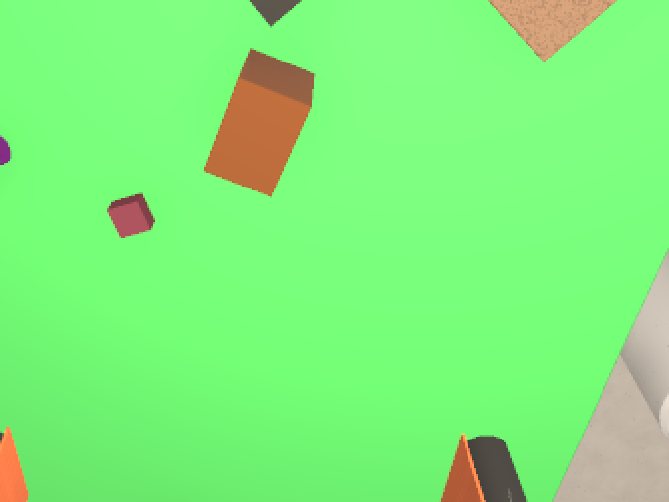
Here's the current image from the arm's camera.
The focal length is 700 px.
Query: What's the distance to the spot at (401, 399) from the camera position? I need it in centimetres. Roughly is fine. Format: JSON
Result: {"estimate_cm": 58}
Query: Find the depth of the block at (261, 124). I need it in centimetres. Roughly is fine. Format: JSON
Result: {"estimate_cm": 39}
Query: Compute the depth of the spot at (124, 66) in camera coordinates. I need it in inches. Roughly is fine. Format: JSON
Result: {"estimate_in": 17}
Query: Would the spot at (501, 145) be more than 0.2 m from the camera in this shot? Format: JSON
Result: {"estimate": true}
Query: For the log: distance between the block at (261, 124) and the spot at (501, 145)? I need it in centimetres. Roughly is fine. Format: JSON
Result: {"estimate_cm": 17}
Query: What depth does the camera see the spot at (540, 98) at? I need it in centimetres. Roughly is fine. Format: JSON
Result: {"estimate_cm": 45}
